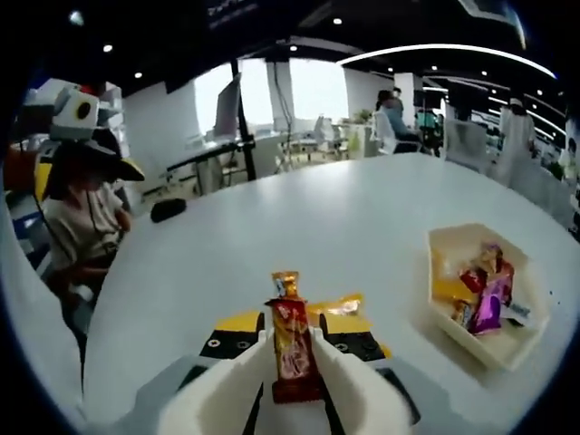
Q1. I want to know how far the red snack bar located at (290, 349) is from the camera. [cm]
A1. 10.3 cm, roughly.

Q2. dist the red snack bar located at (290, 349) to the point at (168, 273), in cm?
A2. Just about 21.0 cm.

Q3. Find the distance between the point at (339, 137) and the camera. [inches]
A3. Close to 150.8 in.

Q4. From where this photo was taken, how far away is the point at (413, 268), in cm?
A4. Roughly 18.8 cm from the viewpoint.

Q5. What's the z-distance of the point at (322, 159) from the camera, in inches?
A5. Roughly 143.5 in.

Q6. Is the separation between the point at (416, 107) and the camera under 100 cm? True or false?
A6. False

